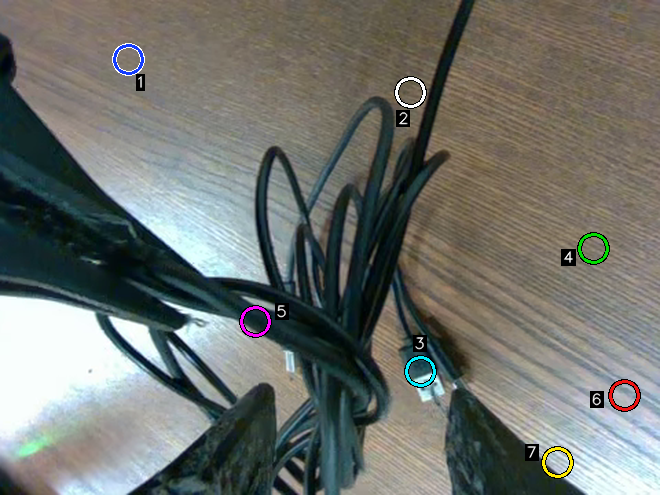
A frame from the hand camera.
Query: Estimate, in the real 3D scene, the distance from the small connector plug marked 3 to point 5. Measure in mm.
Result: roughly 151 millimetres
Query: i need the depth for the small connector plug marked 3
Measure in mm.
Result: roughly 225 millimetres
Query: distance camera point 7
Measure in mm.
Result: roughly 202 millimetres
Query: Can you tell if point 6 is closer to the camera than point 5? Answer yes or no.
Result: no
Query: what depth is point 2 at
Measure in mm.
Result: roughly 216 millimetres
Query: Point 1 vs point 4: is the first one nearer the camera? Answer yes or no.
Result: no
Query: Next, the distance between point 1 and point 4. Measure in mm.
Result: roughly 292 millimetres
